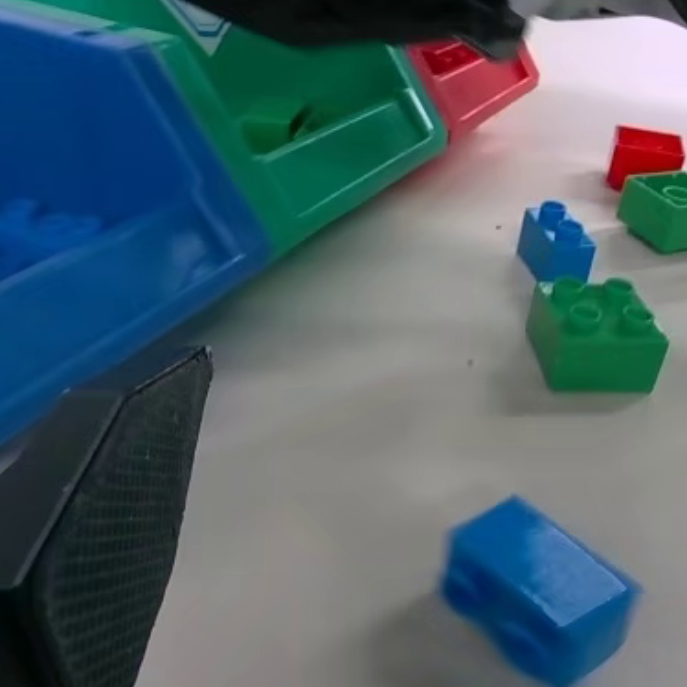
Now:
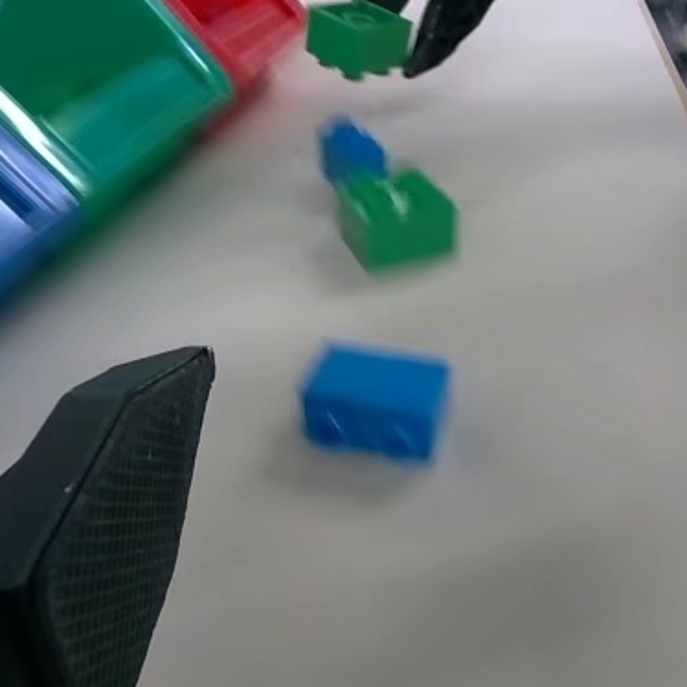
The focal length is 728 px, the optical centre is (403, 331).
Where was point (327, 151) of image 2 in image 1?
[531, 235]
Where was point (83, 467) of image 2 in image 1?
on the gripper
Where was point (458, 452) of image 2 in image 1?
[620, 676]
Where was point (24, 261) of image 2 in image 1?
[200, 306]
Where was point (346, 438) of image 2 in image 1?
[495, 621]
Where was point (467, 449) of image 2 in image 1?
[632, 674]
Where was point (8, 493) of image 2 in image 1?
on the gripper
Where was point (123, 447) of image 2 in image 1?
on the gripper
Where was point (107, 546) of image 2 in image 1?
on the gripper
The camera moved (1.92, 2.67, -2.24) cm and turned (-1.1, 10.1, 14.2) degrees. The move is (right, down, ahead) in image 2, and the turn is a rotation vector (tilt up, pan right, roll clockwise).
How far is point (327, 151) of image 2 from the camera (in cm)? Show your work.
In image 1: (531, 235)
Lens distortion: small
Without the rotation = (531, 235) rotated by (1.1, -10.1, -14.2) degrees = (374, 210)
Parallax in y = 210 - 151 = 59 px
Pixels from centre = 210 - 331 = -121 px
Depth = (focal length * move down - pixels from centre * move ahead) / parallax = (728 * 2.67 - (-121) * (-2.24)) / 59 = (1943.76 - 271.04) / 59 = 1672.72 / 59 = 28.4 cm
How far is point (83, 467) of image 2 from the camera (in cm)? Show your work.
In image 1: it moves with the camera, so can't triangulate
Depth ≈ 6.5 cm
